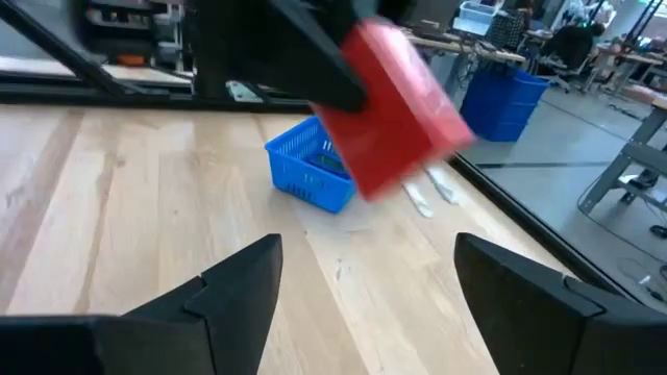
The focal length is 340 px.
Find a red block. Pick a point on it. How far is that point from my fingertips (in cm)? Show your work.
Where the fingertips would meet: at (367, 246), depth ≈ 10.9 cm
Red block: at (409, 129), depth ≈ 11.9 cm
Ahead = object depth - fingertip depth = 11.9 - 10.9 = 1.0 cm
Right of the fingertips ≈ 1.6 cm
Down from the fingertips ≈ -3.9 cm
Total distance = √(ahead² + right² + down²) = √(1.0² + 1.6² + (-3.9)²) = 4.3 cm
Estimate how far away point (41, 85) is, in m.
0.47
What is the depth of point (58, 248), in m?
0.28
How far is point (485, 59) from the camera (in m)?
2.99
